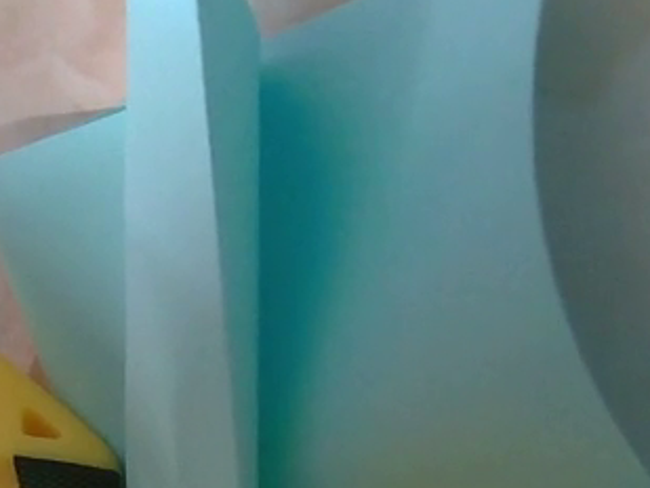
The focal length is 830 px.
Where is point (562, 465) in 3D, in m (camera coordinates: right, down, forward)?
(0.020, 0.019, 0.073)

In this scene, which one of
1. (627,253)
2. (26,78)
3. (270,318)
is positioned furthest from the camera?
(26,78)

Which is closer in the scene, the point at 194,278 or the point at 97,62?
the point at 194,278

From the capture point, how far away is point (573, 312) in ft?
0.231

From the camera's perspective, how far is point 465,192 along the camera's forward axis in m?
0.072

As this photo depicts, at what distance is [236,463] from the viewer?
0.079 meters

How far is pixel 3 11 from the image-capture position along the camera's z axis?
112 millimetres

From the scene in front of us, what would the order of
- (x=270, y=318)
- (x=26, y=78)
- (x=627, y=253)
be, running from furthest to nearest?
(x=26, y=78)
(x=270, y=318)
(x=627, y=253)

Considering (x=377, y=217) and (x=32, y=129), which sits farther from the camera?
(x=32, y=129)

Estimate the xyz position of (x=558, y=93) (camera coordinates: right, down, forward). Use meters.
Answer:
(0.018, -0.012, 0.067)

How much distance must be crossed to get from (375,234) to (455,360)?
0.044 feet

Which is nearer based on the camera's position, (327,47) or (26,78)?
(327,47)

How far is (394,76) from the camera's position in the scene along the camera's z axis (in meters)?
0.074

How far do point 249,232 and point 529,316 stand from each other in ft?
0.082

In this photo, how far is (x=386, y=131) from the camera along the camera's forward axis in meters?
0.075

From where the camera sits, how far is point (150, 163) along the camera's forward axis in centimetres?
7.7

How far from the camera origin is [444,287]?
75 mm

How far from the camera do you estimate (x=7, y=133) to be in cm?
11.9

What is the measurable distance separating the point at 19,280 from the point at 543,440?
0.084 metres

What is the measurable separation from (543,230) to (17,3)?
7.8 centimetres

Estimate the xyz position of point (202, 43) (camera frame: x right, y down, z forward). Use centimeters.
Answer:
(-1.0, -1.6, 6.8)

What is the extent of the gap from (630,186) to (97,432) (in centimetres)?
8.6
